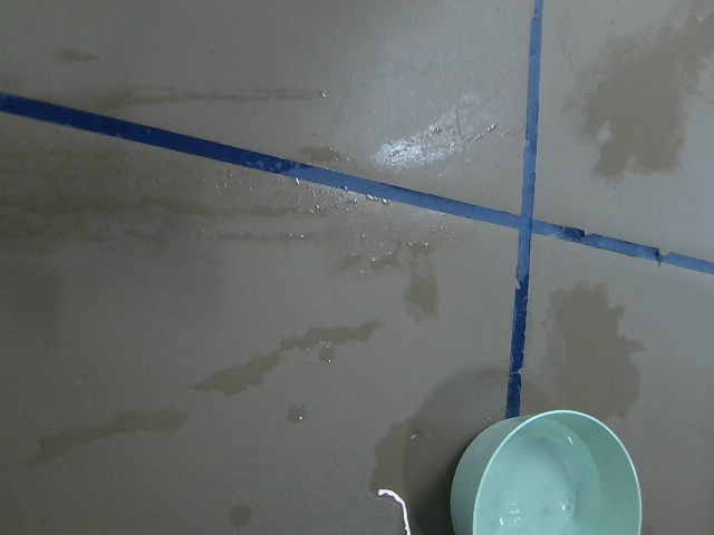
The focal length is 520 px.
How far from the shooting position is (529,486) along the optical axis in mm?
334

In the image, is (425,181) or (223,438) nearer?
(223,438)

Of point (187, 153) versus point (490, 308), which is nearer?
point (187, 153)

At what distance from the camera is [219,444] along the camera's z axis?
0.279 metres

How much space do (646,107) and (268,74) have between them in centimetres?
30.5

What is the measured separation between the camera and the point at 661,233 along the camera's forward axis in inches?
15.98

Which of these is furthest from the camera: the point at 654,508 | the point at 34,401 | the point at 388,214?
the point at 654,508

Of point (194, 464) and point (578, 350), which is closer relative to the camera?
point (194, 464)

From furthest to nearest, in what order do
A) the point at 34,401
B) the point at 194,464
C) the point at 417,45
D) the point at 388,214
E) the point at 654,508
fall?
the point at 654,508 > the point at 417,45 > the point at 388,214 > the point at 194,464 > the point at 34,401

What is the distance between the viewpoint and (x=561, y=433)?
0.332 m

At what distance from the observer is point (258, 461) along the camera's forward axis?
28.5 cm

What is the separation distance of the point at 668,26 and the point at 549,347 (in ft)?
0.990

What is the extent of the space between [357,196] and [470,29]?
153mm

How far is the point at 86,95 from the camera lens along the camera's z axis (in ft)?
0.897

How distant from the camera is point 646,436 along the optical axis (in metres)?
0.379

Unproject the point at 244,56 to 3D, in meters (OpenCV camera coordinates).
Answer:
(-0.066, -0.127, 0.306)

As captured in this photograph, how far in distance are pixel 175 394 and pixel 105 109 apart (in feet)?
0.511

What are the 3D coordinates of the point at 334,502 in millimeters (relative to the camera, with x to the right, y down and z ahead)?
(-13, 132, 296)

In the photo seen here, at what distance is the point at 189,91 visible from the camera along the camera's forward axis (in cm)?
29.2

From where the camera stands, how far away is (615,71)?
1.338 feet

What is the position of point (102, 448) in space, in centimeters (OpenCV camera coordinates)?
(-12.8, 8.9, 25.9)

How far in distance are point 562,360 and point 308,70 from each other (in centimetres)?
25.7

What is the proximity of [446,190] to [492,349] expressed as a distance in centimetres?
11.0
